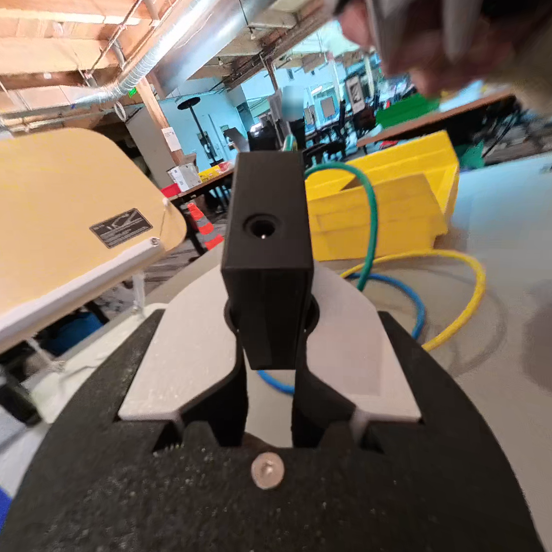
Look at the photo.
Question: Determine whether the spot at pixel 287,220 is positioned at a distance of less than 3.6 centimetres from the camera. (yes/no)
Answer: No

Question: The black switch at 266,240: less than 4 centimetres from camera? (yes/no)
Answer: No

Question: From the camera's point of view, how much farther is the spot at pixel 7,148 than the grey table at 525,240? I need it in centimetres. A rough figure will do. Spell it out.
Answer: Five centimetres

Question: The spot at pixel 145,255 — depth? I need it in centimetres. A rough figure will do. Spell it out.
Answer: Thirty-six centimetres

